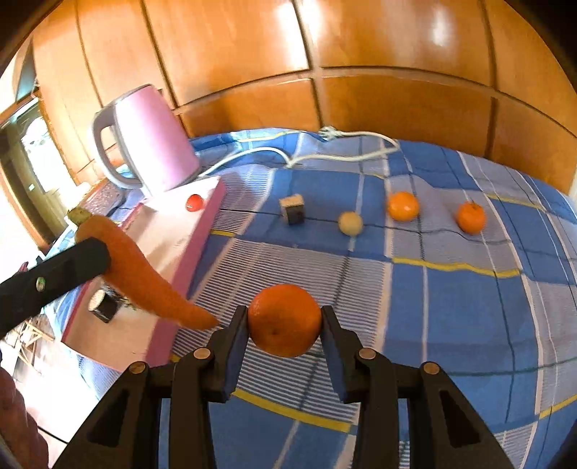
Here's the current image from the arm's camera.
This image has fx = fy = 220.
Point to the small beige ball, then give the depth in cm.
[351, 224], 22.3 cm
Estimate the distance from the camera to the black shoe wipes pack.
I'd need a view that shows the black shoe wipes pack, and this one doesn't.
